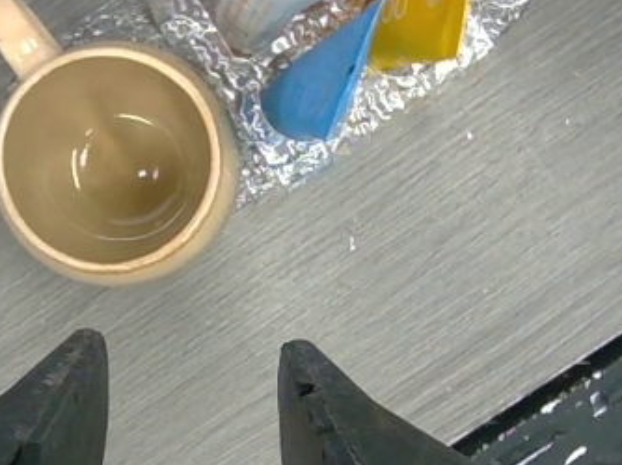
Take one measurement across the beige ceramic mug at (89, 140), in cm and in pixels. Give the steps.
Physical span ≈ 8.7 cm
Edge pixels: (41, 258), (130, 43)
Apparent span = √((130 − 41)² + (258 − 43)²) = 233 px
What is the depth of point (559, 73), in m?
0.397
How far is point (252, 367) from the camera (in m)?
0.405
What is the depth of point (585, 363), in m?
0.411
